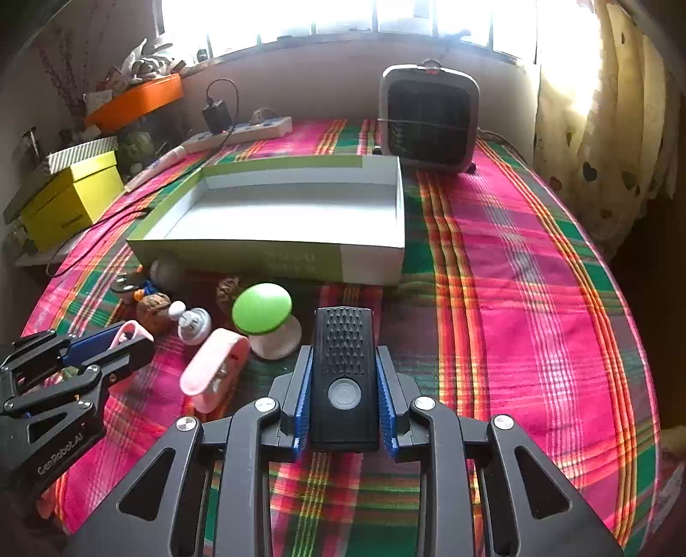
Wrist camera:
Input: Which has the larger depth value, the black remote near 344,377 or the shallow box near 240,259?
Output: The shallow box
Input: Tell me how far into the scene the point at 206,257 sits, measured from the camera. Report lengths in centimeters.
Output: 18.5 cm
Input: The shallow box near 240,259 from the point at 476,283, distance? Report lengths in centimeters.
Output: 17.2 cm
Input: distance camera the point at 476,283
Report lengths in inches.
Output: 6.8 in
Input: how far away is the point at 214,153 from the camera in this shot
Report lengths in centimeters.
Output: 42.1 cm
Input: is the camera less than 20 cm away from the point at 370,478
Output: Yes
